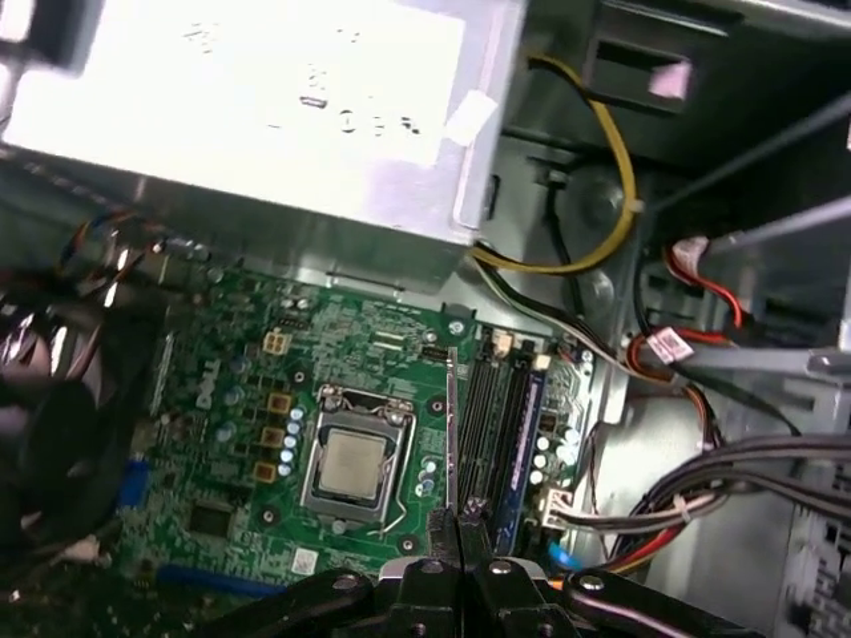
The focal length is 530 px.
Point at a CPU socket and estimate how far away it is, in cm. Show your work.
Pixel: (362, 439)
Opposite edges: (342, 520), (370, 394)
Apparent span = sqrt((370 - 342)^2 + (520 - 394)^2) = 129 px
Physical span ≈ 6.7 cm
Distance from the camera = focal length * physical span / apparent span = 530 * 6.7 / 129 = 27.5 cm
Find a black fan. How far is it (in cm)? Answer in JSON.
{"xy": [75, 358], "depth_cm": 18.5}
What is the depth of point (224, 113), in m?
0.143
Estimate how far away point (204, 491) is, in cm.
27.6
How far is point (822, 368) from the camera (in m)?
0.152
